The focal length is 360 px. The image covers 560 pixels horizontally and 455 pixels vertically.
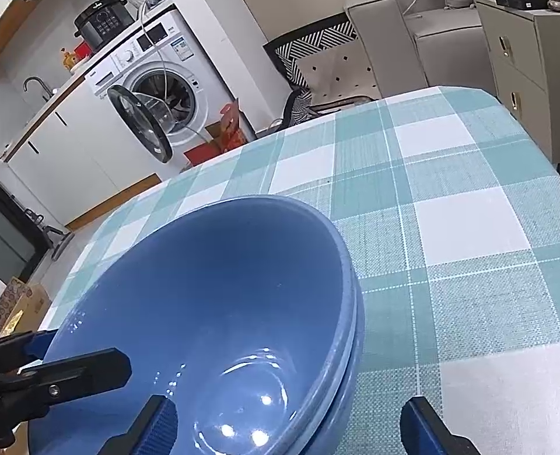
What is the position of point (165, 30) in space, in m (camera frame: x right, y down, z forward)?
(-0.503, -0.925, 1.394)

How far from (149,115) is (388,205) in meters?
1.311

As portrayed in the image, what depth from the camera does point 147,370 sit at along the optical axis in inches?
7.25

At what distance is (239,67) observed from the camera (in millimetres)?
1536

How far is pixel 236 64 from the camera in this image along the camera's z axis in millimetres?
1530

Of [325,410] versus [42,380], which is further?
[42,380]

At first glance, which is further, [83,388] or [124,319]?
[124,319]

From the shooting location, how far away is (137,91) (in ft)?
5.296

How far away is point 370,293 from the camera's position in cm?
23.0

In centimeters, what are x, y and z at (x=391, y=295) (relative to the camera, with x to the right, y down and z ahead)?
(7.2, 4.2, 22.0)

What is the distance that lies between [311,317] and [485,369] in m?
0.098

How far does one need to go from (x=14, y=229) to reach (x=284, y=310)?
9.165 ft

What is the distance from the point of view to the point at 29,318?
3.501 ft

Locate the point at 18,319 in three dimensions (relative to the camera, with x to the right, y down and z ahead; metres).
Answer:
(-0.969, 0.276, 1.032)

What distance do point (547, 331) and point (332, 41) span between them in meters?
2.030

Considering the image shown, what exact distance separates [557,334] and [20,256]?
2.887 m

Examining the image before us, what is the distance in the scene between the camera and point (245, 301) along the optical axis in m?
0.198

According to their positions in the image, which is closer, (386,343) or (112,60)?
(386,343)

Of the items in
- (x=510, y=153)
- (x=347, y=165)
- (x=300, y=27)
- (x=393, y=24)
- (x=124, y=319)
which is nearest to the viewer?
(x=124, y=319)

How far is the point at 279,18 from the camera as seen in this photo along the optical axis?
71.19 inches

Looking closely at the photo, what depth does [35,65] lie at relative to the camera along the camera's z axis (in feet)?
6.730

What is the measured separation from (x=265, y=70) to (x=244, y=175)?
148.1cm

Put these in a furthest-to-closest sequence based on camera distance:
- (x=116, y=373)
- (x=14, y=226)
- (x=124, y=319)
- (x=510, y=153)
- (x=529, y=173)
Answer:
(x=14, y=226) → (x=510, y=153) → (x=529, y=173) → (x=124, y=319) → (x=116, y=373)
